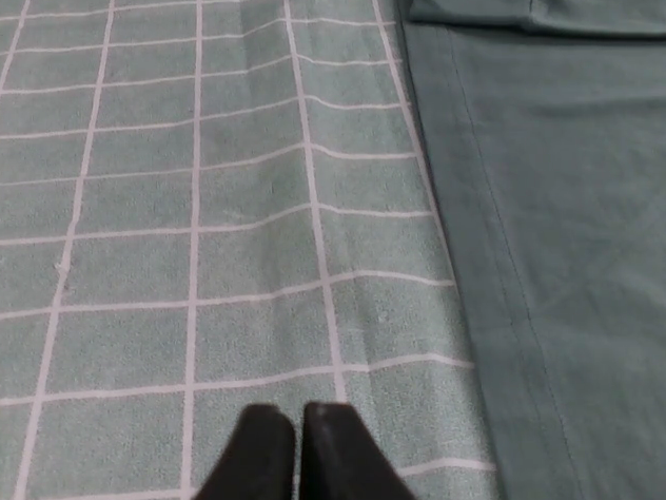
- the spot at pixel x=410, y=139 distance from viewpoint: 40.9 centimetres
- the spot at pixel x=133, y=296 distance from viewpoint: 33.6 centimetres
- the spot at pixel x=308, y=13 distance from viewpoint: 49.6 centimetres
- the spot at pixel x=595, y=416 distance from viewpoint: 29.4 centimetres
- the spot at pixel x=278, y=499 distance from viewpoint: 9.0 centimetres
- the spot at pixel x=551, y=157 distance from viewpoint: 39.4 centimetres
